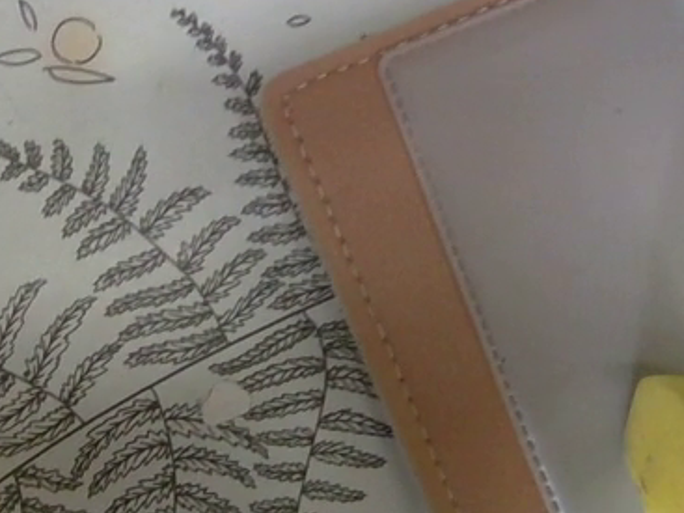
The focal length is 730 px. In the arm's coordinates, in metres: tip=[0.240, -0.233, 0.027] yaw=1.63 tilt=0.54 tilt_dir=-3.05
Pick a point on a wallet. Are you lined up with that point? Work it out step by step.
Wallet: at (565, 183)
Spot straight below the gripper: (266, 398)
Offset right in the picture ~ 0.043 m
Offset up in the picture ~ 0.031 m
Picture right, in the arm's axes = (cos(yaw), sin(yaw)) = (cos(1.63), sin(1.63)) = (-0.059, 0.998)
Picture up, in the arm's axes = (-sin(yaw), cos(yaw)) = (-0.998, -0.059)
Move = offset right * picture right + offset up * picture up = 0.043 * (-0.059, 0.998) + 0.031 * (-0.998, -0.059) = (-0.033, 0.041) m
Target = tip + move = (0.240, -0.233) + (-0.033, 0.041) = (0.207, -0.192) m
Length of the move = sqrt((-0.033)**2 + 0.041**2) = 0.053 m
Lined up (within 0.02 m)? 0.053 >= 0.02, so no
